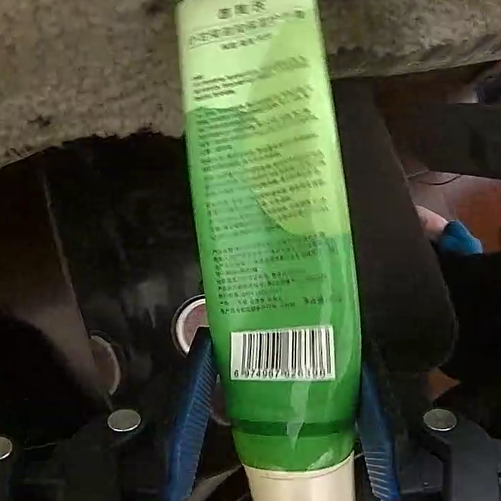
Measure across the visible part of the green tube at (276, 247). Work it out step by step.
Real span ~ 4.0 cm
Endpoints: (199, 258), (353, 238)
Apparent span = sqrt((353 - 199)**2 + (258 - 238)**2) = 155 px
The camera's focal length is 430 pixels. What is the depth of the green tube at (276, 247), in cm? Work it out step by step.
Distance = focal length * real span / apparent span = 430 * 4.0 / 155 = 11.1 cm
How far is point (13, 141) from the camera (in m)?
0.137
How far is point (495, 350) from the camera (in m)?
0.278
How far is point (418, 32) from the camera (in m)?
0.174
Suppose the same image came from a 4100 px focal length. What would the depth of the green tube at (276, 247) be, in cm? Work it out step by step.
Distance = focal length * real span / apparent span = 4100 * 4.0 / 155 = 105.8 cm
